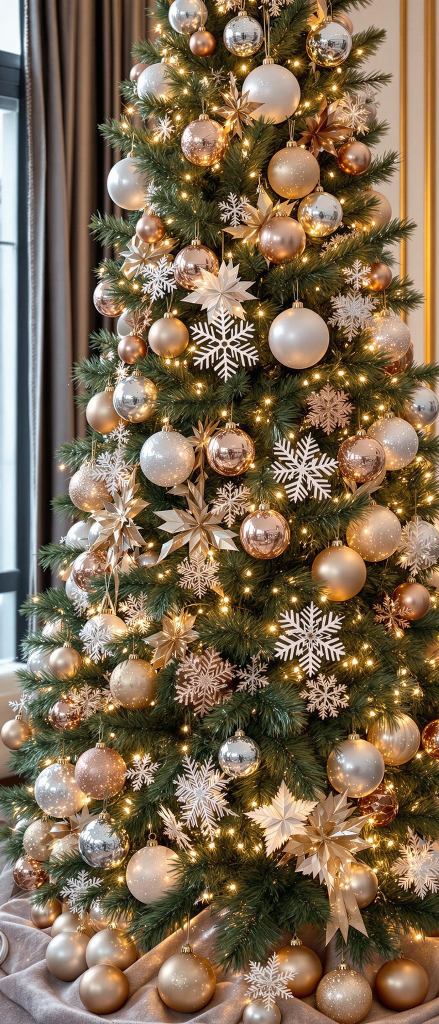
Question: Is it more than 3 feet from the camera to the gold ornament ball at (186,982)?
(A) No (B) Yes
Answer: (B) Yes

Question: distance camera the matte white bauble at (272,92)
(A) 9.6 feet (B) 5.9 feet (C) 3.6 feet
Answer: (B) 5.9 feet

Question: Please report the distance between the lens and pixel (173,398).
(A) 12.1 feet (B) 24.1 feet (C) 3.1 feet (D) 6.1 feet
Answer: (D) 6.1 feet

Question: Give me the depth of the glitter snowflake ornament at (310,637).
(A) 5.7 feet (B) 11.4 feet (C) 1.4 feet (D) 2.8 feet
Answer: (A) 5.7 feet

